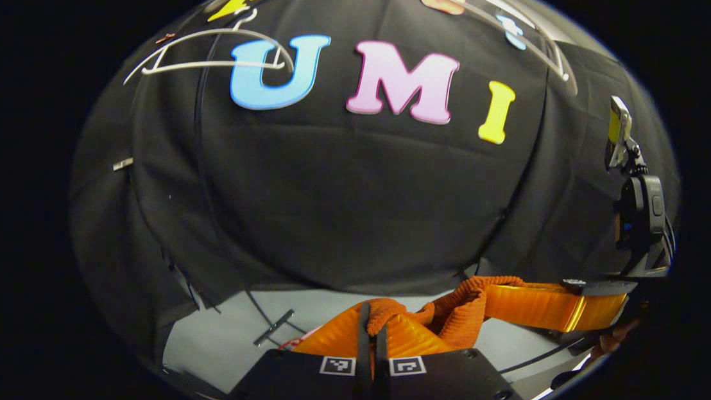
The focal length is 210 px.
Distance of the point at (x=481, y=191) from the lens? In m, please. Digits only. 0.762
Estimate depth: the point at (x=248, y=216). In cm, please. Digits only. 69.0
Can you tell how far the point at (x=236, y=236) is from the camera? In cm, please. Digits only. 73.6
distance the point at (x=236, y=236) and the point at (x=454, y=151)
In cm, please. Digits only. 92.5
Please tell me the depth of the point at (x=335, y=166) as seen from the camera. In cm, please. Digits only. 63.5
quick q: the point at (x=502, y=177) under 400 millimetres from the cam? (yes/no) No.
